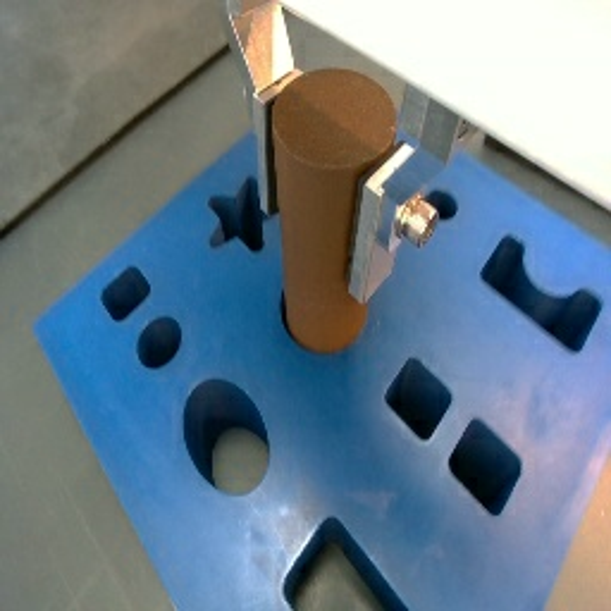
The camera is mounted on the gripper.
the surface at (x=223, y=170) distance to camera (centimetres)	23.3
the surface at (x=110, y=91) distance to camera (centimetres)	31.2
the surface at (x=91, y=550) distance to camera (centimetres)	18.9
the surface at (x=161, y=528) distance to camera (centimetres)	14.7
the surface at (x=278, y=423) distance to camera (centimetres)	16.3
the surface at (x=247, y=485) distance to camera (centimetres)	20.0
